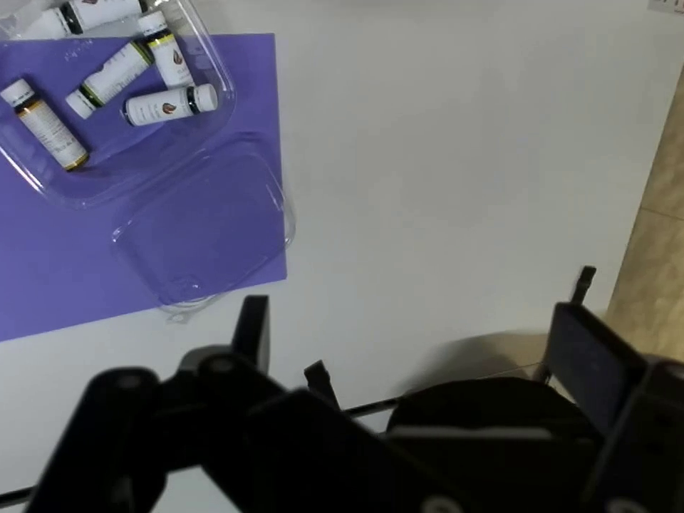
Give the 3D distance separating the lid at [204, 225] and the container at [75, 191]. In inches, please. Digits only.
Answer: 4.9
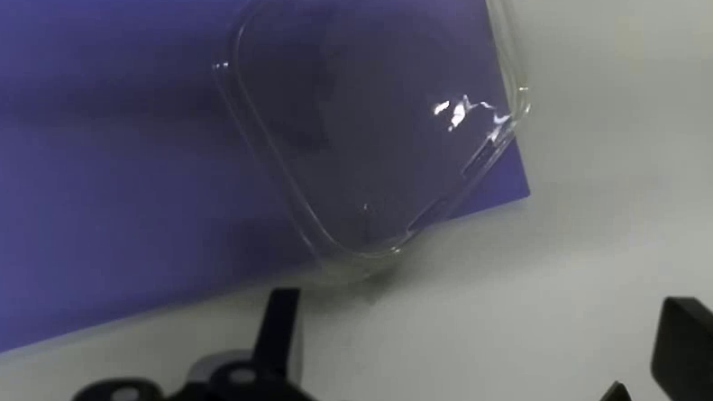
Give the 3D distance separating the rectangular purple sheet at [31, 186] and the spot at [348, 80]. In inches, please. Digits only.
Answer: 5.9
